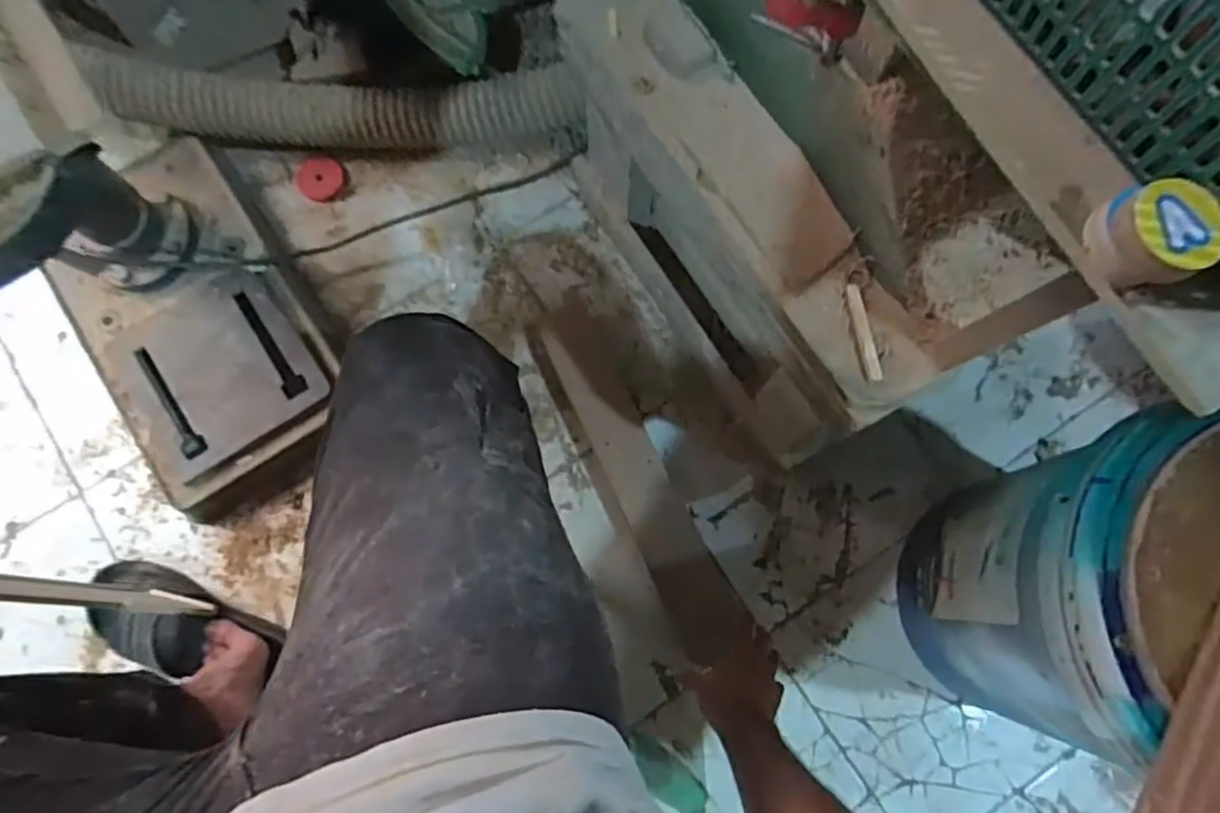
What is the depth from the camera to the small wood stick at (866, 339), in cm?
52.1
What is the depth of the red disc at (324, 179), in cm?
90.3
